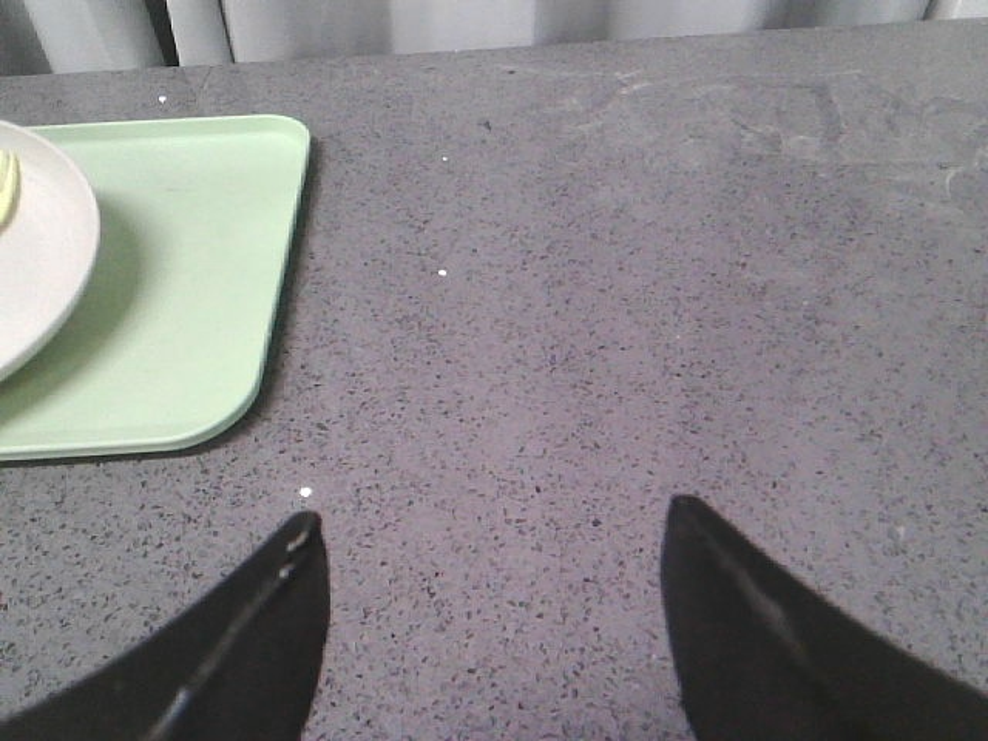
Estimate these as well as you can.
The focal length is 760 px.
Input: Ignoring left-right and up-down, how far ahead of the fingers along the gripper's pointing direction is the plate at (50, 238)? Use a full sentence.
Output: For the fingertips to be even with the plate at (50, 238), the arm must advance 31.8 centimeters.
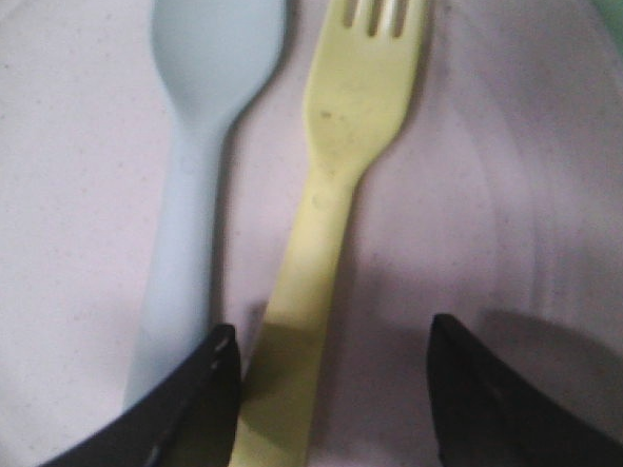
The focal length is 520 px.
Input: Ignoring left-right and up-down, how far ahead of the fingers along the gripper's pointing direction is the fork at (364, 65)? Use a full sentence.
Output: For the fingertips to be even with the fork at (364, 65), the arm must advance 2.7 centimeters.
